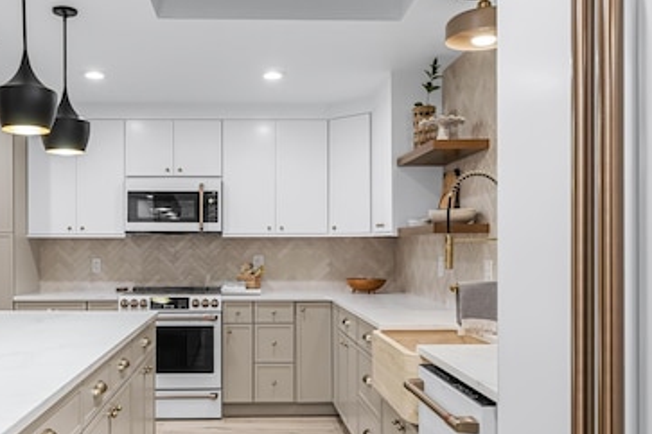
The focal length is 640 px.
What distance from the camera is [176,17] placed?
3204 mm

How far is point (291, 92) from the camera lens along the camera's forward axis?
4.72 m

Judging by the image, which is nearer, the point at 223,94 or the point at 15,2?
the point at 15,2

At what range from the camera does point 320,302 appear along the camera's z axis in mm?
4734

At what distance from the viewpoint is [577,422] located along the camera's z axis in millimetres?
830

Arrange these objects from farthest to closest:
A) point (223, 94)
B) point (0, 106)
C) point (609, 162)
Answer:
point (223, 94) > point (0, 106) > point (609, 162)

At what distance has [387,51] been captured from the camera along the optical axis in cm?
386

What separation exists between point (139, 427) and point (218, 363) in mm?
1705

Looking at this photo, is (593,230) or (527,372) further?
(527,372)

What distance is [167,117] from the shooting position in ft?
16.3

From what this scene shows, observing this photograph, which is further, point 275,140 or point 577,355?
point 275,140

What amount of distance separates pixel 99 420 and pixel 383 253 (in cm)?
362

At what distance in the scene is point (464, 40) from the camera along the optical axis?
2656mm

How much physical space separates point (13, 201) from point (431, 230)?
309 centimetres

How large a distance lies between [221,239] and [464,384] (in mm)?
3831

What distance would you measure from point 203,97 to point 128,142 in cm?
71

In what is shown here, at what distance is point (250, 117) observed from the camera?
16.6 ft

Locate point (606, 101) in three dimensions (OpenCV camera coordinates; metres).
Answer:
(0.33, -0.13, 0.80)

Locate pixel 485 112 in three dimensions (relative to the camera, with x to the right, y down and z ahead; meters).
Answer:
(0.85, -0.56, 3.59)

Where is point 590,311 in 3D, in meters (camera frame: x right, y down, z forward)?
(0.33, 0.12, 0.84)

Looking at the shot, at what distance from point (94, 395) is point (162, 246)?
340cm

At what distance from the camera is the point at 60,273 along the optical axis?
5.18 m

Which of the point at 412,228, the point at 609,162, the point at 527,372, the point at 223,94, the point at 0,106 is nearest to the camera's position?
the point at 609,162
